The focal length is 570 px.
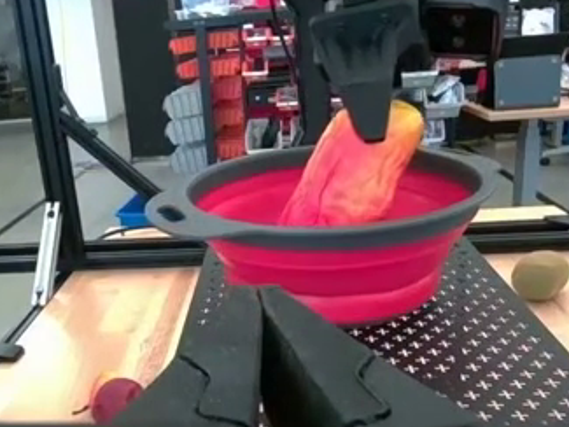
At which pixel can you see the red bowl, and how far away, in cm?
(338, 235), 29.0 cm

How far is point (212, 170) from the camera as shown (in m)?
0.43

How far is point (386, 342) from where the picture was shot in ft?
1.11

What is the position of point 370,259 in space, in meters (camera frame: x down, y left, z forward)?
(0.024, -0.043, 0.306)

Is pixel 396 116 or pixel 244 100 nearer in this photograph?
pixel 396 116

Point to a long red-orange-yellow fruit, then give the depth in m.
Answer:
(347,165), 0.338 m

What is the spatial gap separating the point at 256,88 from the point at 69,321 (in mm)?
2017

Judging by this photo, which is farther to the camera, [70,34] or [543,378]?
[70,34]

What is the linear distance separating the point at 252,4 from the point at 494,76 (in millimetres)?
1089

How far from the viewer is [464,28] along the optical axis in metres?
0.38

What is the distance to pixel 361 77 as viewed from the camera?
331mm

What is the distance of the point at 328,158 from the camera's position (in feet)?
1.13

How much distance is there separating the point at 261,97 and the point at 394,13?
7.363ft

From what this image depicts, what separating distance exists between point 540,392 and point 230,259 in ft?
0.56

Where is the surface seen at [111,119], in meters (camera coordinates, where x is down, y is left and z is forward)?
(-0.883, 1.636, 5.129)

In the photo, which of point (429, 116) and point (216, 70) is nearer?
point (429, 116)

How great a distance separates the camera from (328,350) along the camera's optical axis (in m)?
0.08

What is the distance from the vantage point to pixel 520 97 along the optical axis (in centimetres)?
225.7

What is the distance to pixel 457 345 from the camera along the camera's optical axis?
1.099 ft
